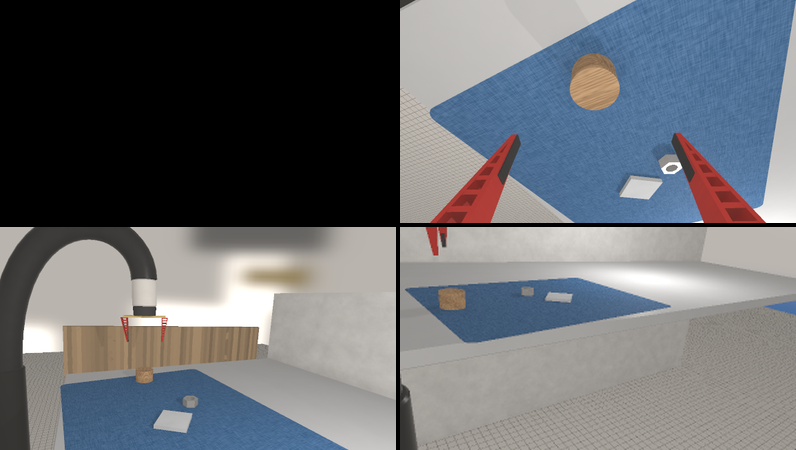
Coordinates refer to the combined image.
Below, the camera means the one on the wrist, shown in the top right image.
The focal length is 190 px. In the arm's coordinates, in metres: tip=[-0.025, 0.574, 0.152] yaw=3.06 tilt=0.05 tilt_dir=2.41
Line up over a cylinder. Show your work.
Cylinder: pixel (594, 82)
Going straight down, the gripper lands at: (592, 78)
Error right in the picture ≈ 0.001 m
Error up in the picture ≈ -0.006 m
Picture right, in the arm's axes = (cos(yaw), sin(yaw)) = (cos(3.06), sin(3.06)) = (-0.997, 0.082)
Picture up, in the arm's axes = (-sin(yaw), cos(yaw)) = (-0.082, -0.997)
Move = error right × picture right + error up × picture up = 0.001 × (-0.997, 0.082) + (-0.006) × (-0.082, -0.997) = (-0.001, 0.006) m
Goal = tip + move = (-0.025, 0.574) + (-0.001, 0.006) = (-0.026, 0.580) m
Length of the move = √((-0.001)² + 0.006²) = 0.006 m
Already lined up (within 0.02 m)? 0.006 < 0.02, so yes
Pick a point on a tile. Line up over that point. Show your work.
Tile: pixel (640, 187)
Going straight down, the gripper lands at: (592, 78)
Error right in the picture ≈ 0.088 m
Error up in the picture ≈ -0.259 m
Picture right, in the arm's axes = (cos(yaw), sin(yaw)) = (cos(3.06), sin(3.06)) = (-0.997, 0.082)
Picture up, in the arm's axes = (-sin(yaw), cos(yaw)) = (-0.082, -0.997)
Move = error right × picture right + error up × picture up = 0.088 × (-0.997, 0.082) + (-0.259) × (-0.082, -0.997) = (-0.066, 0.265) m
Goal = tip + move = (-0.025, 0.574) + (-0.066, 0.265) = (-0.091, 0.839) m
Length of the move = √((-0.066)² + 0.265²) = 0.273 m
Already lined up (within 0.02 m)? 0.273 ≥ 0.02, so no
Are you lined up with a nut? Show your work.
Nut: pixel (670, 161)
Going straight down, the gripper lands at: (592, 78)
Error right in the picture ≈ 0.125 m
Error up in the picture ≈ -0.170 m
Picture right, in the arm's axes = (cos(yaw), sin(yaw)) = (cos(3.06), sin(3.06)) = (-0.997, 0.082)
Picture up, in the arm's axes = (-sin(yaw), cos(yaw)) = (-0.082, -0.997)
Move = error right × picture right + error up × picture up = 0.125 × (-0.997, 0.082) + (-0.170) × (-0.082, -0.997) = (-0.111, 0.180) m
Goal = tip + move = (-0.025, 0.574) + (-0.111, 0.180) = (-0.136, 0.754) m
Length of the move = √((-0.111)² + 0.180²) = 0.211 m
Lined up (within 0.02 m)? 0.211 ≥ 0.02, so no
